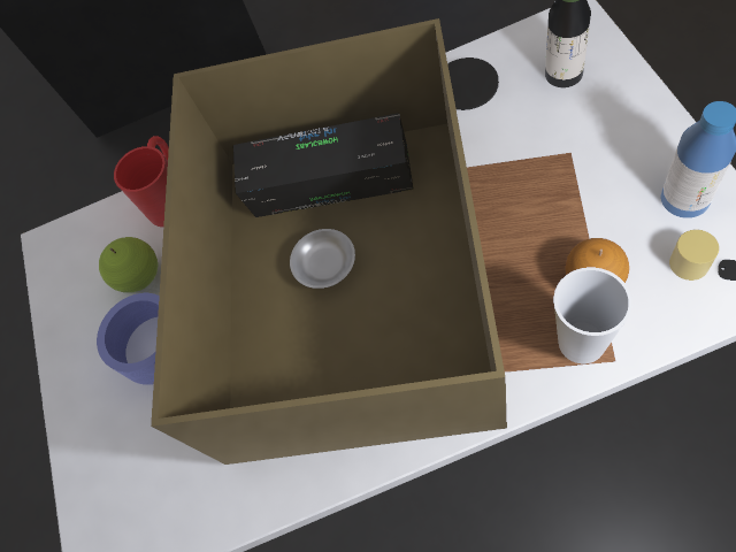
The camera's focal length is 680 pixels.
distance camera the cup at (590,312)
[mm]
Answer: 694 millimetres
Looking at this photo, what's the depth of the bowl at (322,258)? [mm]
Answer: 808 millimetres
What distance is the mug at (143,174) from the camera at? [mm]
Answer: 871 millimetres
